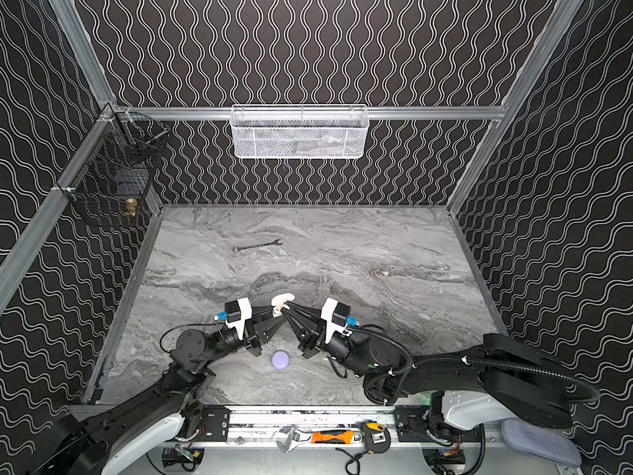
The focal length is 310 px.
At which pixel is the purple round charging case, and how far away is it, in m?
(280, 358), 0.853 m
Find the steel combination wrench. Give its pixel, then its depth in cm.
(275, 241), 112.2 cm
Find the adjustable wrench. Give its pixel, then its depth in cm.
(285, 437), 74.0 cm
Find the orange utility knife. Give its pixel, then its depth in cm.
(348, 437), 73.5 cm
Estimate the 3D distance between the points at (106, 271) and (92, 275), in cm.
6.8
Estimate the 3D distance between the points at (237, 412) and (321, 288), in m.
0.427
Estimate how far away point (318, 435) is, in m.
0.746
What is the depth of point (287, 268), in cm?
105.5
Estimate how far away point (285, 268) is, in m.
1.049
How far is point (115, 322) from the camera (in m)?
0.986
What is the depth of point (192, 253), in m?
1.106
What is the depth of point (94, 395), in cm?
82.2
